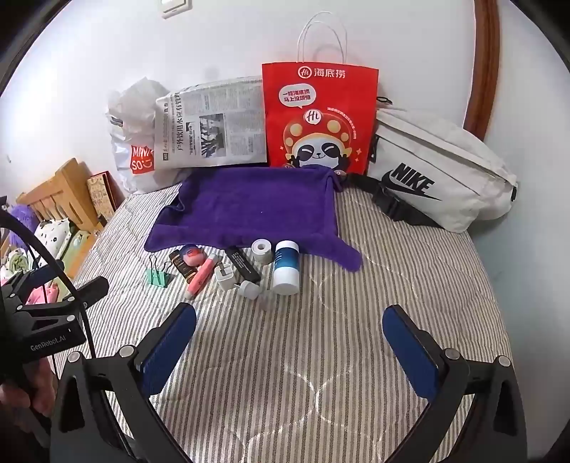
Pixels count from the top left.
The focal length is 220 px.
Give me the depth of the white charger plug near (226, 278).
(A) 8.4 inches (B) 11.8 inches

B

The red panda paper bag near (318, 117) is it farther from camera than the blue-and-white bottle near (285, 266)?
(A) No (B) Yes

B

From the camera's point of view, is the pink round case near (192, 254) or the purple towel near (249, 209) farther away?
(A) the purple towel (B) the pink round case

A

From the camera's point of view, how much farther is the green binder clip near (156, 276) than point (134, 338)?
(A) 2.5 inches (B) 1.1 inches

A

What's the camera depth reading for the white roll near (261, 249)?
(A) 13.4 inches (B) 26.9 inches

A

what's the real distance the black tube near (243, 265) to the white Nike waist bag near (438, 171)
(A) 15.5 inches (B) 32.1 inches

A

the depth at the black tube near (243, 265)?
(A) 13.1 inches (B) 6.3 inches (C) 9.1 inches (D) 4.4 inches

A

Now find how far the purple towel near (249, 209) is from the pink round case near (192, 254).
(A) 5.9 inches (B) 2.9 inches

A

